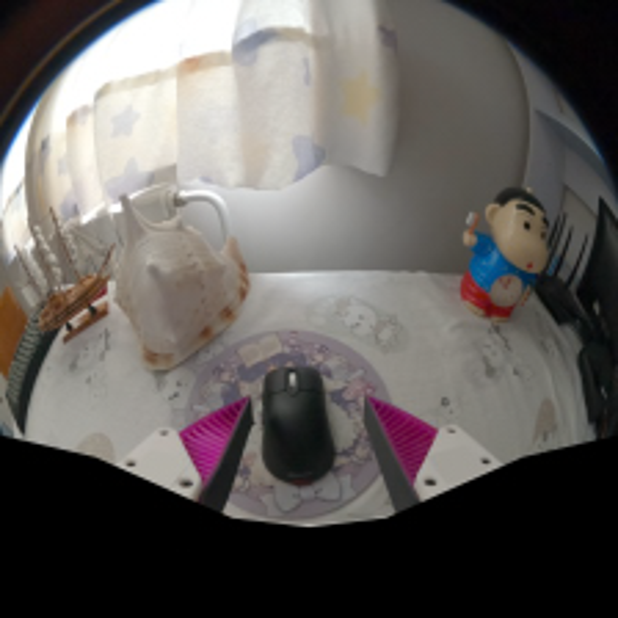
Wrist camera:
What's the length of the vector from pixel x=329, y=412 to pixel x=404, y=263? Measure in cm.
about 56.1 cm

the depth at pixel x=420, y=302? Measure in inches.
about 13.8 in

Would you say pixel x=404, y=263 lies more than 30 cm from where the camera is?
yep

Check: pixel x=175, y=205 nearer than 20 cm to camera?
nope

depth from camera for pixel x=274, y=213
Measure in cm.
about 56.7 cm

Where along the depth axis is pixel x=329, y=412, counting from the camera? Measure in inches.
about 9.3 in

